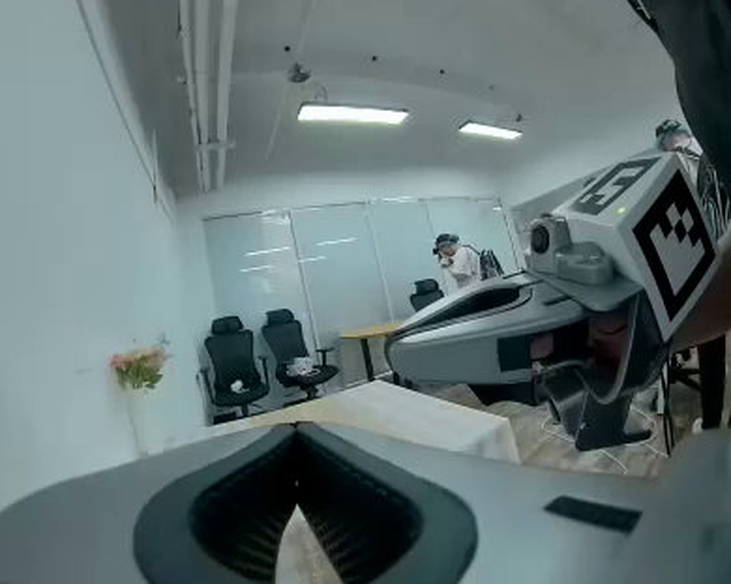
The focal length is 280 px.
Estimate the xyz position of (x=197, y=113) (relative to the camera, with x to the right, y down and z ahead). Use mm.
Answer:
(-1133, -1333, 1583)

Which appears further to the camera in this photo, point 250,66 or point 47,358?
point 250,66

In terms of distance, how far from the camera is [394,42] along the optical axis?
98.70 inches

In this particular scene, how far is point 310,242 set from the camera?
334.1cm

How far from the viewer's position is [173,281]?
1.796m

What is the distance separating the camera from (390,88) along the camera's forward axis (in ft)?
10.199

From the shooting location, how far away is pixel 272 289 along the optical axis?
307.9cm

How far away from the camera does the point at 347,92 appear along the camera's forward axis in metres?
2.968

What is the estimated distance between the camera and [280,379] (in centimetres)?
270.3

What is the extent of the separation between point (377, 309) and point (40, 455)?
351.5 centimetres

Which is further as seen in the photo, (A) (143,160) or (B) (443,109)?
(B) (443,109)

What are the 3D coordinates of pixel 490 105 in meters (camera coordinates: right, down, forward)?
(2.074, -2.819, 3.980)

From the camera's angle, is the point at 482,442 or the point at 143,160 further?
the point at 143,160

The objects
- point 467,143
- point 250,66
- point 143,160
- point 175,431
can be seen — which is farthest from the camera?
point 467,143

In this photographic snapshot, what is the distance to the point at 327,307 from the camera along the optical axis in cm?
336.3

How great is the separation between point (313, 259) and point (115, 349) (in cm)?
279.3

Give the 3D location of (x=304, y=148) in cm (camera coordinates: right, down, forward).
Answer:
(-71.6, -188.5, 339.0)

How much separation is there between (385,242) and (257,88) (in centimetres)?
241.9

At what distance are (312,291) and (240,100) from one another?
7.670ft

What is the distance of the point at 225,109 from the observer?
5.617 feet

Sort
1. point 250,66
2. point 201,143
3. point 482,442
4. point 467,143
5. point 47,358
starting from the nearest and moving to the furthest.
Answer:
point 47,358 < point 482,442 < point 201,143 < point 250,66 < point 467,143

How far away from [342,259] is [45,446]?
3.355m

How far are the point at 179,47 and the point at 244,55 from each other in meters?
0.651
